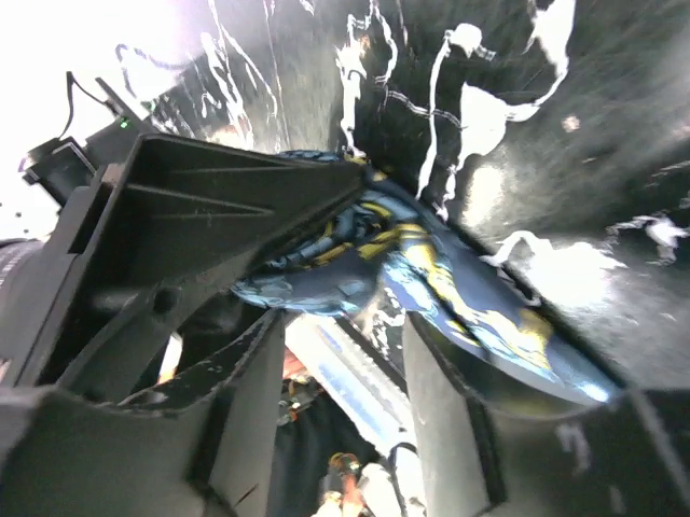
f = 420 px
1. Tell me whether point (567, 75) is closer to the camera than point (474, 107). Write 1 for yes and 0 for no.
1
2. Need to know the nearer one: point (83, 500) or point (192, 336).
point (83, 500)
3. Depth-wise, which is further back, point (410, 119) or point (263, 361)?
point (410, 119)
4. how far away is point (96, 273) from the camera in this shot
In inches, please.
4.7 inches
